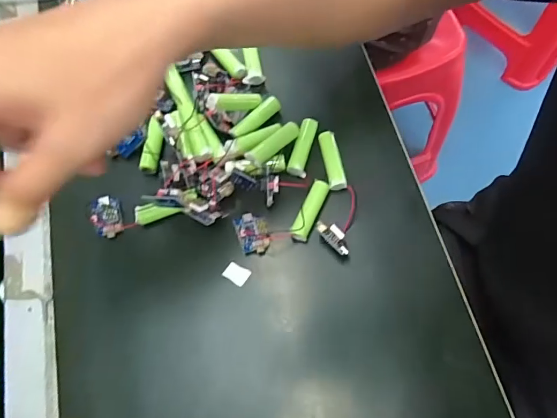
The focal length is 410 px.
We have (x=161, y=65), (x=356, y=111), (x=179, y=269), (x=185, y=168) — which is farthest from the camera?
(x=179, y=269)

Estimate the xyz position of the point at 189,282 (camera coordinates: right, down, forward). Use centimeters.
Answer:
(-10.1, 8.5, 48.4)

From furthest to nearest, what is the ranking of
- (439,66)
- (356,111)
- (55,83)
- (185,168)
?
(439,66) → (356,111) → (185,168) → (55,83)

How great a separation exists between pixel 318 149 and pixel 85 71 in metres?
0.213

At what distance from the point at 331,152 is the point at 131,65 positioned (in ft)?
0.674

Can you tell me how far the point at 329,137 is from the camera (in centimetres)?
35.3

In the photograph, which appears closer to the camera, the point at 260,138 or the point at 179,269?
the point at 260,138

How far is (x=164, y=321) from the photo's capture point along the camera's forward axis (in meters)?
0.466

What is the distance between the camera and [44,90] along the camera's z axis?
16.8cm

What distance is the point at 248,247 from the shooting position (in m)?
0.324

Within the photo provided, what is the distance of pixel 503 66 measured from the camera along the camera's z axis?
124.2 cm

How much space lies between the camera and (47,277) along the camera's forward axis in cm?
33.6

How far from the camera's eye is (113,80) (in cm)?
17.7

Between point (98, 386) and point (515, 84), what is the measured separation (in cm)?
141.7

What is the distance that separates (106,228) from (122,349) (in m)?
0.157

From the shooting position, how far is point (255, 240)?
0.324 metres

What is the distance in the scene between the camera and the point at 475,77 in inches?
51.12

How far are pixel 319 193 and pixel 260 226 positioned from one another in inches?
2.17

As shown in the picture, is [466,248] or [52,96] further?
[466,248]

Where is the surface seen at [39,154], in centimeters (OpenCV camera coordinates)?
(-9.9, -2.3, 18.1)

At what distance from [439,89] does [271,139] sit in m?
0.610

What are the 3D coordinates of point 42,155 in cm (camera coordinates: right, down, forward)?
(-9.9, -2.2, 18.1)

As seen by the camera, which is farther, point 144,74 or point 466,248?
point 466,248
